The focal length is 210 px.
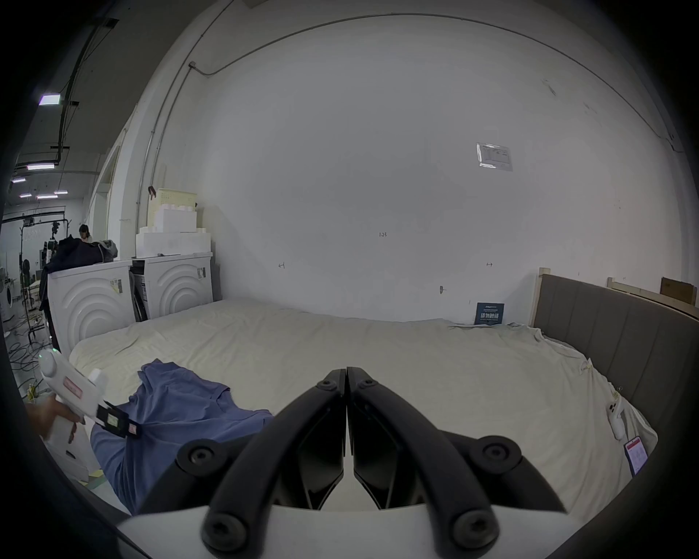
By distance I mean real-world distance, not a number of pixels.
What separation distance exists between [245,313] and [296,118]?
132.7cm

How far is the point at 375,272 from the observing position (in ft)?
3.751

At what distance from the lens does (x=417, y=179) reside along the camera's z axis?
1.013 m

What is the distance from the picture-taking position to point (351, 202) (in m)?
1.124

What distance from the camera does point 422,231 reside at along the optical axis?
1.048 metres

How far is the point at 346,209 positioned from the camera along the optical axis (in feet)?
3.732

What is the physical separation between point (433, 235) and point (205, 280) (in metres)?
1.549

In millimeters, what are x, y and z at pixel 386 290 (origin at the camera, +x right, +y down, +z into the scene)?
(202, 61, 1140)

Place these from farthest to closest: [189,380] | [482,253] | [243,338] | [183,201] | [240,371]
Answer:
1. [183,201]
2. [482,253]
3. [243,338]
4. [240,371]
5. [189,380]

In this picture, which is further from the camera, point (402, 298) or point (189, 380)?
point (402, 298)

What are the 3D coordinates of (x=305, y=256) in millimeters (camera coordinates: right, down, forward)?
(-272, -142, 1242)

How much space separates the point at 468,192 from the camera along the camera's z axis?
3.115 feet

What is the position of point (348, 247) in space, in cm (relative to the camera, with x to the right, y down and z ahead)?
(-0.9, -18.4, 116.4)

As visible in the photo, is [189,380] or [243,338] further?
[243,338]

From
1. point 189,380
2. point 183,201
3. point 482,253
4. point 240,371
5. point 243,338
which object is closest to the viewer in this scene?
point 189,380

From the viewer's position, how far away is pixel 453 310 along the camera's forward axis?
105.5 centimetres

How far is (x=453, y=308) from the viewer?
105.5 centimetres

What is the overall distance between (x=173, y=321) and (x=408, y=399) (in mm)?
1118

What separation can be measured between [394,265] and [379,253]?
0.104 meters

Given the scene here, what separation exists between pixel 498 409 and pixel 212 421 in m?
0.676

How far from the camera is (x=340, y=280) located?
1201mm

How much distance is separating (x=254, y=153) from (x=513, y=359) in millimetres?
1911
